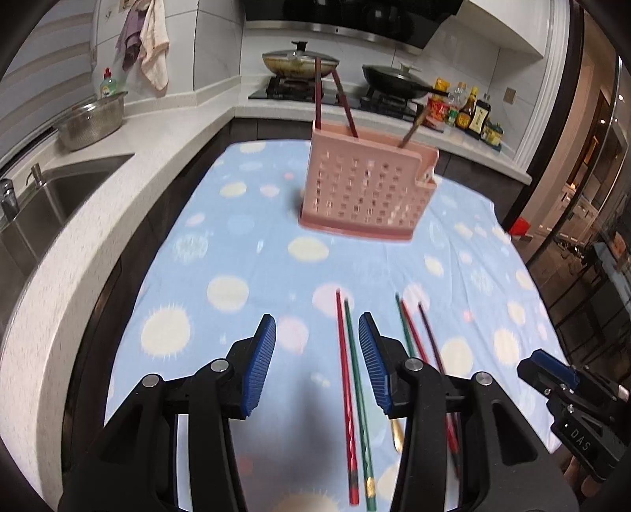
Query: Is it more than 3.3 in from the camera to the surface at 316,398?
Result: yes
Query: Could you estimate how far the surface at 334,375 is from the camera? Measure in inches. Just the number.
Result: 8
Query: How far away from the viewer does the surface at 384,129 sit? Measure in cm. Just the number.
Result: 70
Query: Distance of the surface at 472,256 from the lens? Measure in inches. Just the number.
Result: 15
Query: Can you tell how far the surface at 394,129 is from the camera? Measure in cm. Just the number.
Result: 70
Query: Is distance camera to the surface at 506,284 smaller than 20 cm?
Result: no
